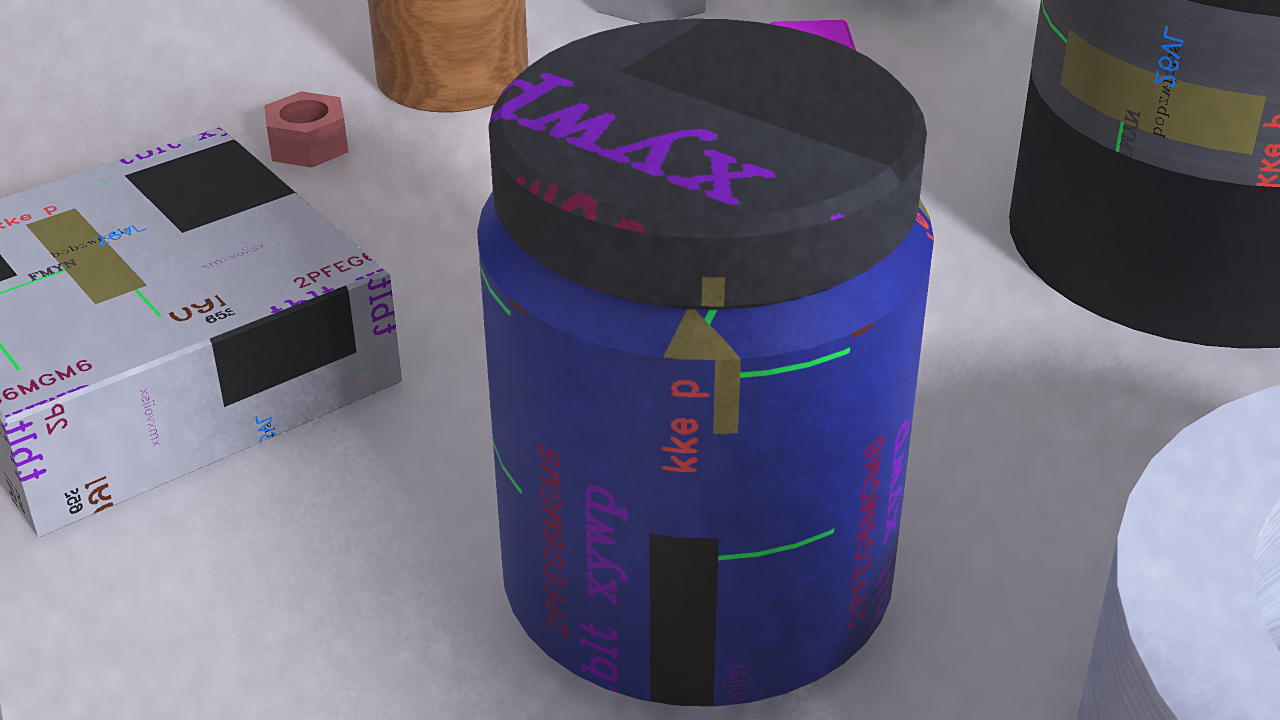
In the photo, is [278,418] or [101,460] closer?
[101,460]

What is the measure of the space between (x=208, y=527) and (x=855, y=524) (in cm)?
12.7

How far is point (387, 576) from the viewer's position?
0.997 feet

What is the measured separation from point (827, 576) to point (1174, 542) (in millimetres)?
52

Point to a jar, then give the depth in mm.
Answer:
(703, 352), 229 mm

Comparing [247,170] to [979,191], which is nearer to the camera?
[247,170]

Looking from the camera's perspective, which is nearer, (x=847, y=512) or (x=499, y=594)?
(x=847, y=512)

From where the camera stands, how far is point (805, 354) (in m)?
0.23

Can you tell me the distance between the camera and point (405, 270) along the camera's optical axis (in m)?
0.38

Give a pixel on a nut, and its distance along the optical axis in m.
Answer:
(306, 129), 0.416 m

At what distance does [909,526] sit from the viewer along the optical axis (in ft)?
1.03

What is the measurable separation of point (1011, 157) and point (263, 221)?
189 mm

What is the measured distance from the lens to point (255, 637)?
0.29 m

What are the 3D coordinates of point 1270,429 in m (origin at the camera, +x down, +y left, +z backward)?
(0.011, -0.098, -0.261)

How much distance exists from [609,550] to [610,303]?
0.141 feet

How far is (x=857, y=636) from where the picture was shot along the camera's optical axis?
0.911ft

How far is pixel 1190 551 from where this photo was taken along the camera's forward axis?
0.24 metres

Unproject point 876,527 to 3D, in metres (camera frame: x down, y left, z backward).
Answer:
(0.027, -0.037, -0.265)

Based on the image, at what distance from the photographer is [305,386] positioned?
13.13 inches
